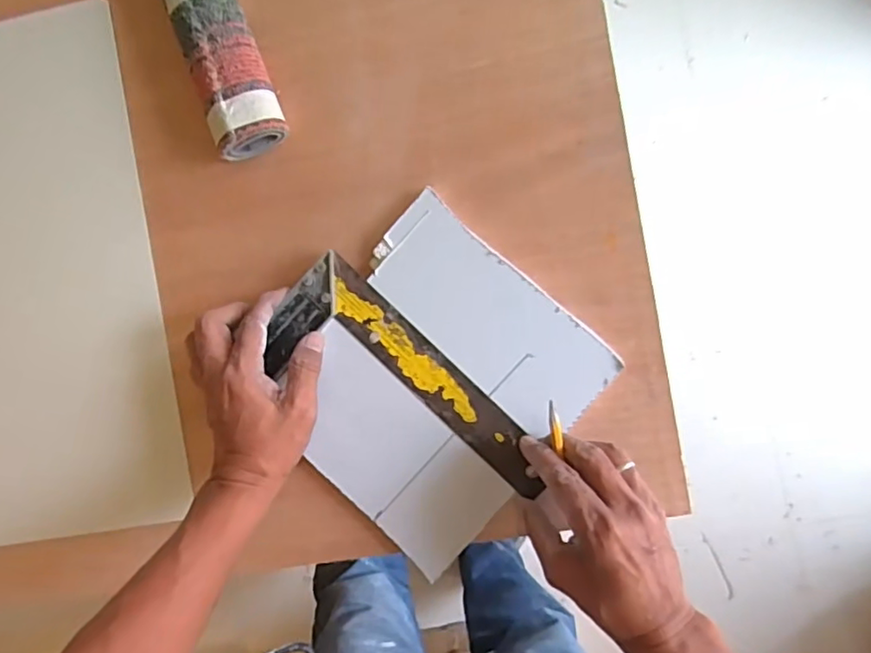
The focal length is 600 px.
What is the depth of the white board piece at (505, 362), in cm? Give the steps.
Endpoints: (527, 276), (340, 491)
Real span ≈ 22.9 cm
Span in the image = √((527 − 340)² + (491 − 276)²) = 285 px
Depth = focal length × real span ÷ span in the image = 600 × 22.9 ÷ 285 = 48.2 cm
